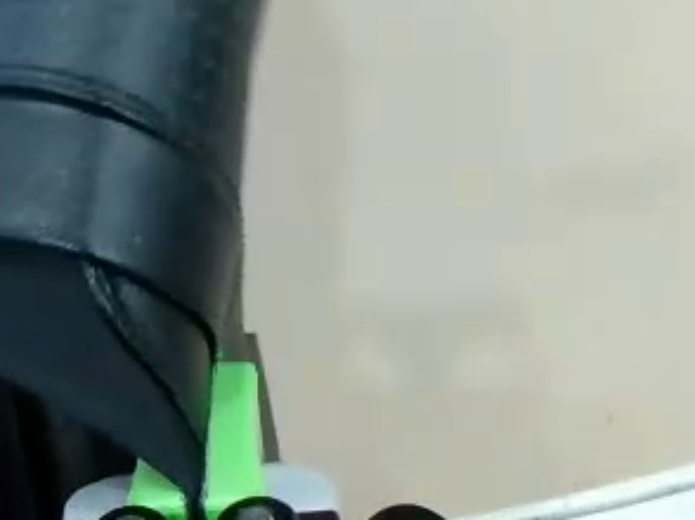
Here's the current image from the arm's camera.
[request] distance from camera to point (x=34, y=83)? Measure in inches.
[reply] Roughly 4.7 inches.
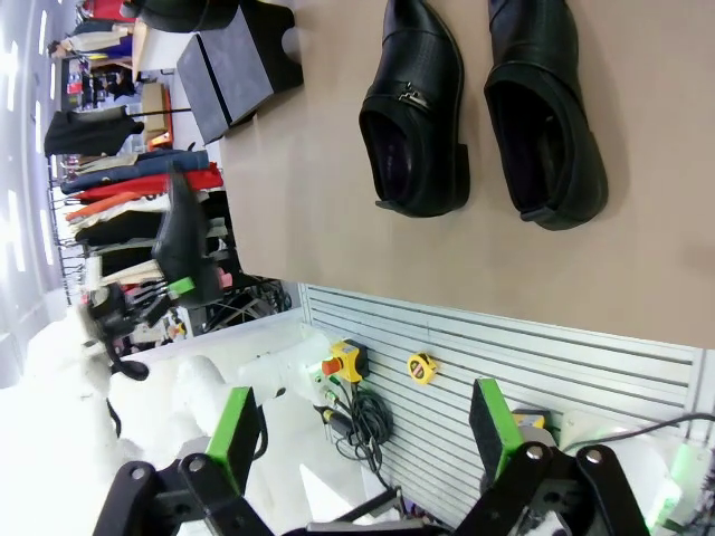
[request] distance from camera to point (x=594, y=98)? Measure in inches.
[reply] Roughly 11.5 inches.
